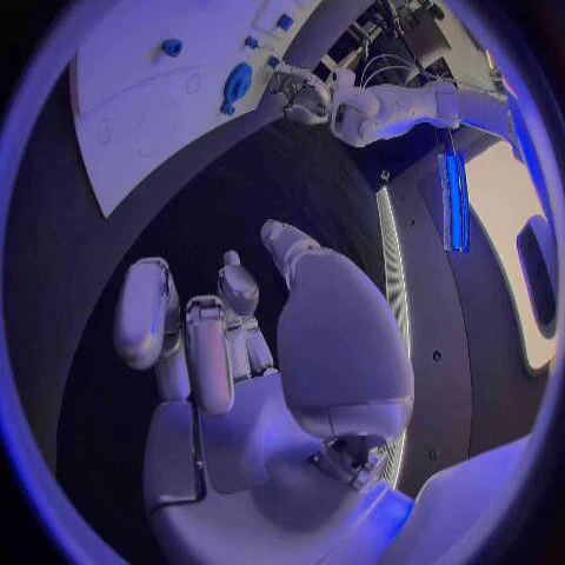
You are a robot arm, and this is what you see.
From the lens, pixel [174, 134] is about 15 cm away.
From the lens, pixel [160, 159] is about 16 cm away.
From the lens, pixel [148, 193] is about 19 cm away.
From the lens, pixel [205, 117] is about 19 cm away.
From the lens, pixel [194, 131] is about 19 cm away.
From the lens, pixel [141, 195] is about 17 cm away.
